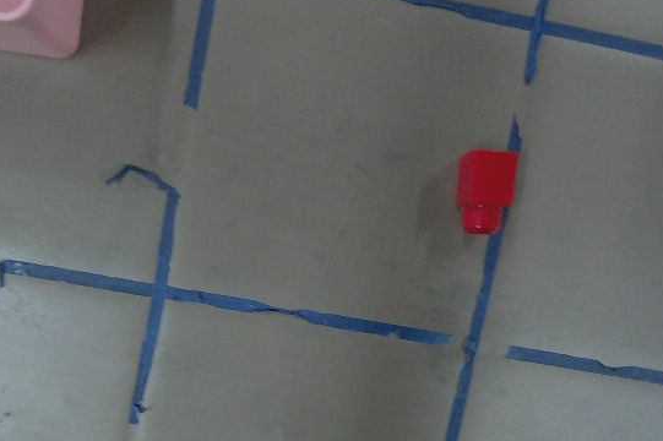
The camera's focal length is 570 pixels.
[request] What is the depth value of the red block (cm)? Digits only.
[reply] 39.0
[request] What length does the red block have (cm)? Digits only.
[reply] 5.6
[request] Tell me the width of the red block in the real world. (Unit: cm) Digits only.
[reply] 3.9
